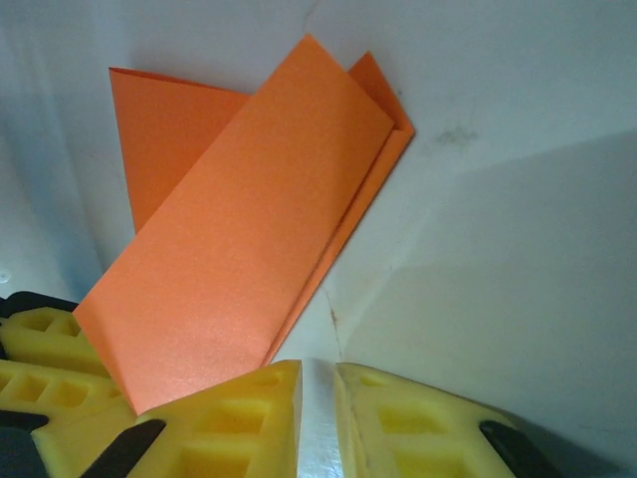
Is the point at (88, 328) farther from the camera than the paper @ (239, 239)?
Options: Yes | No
Yes

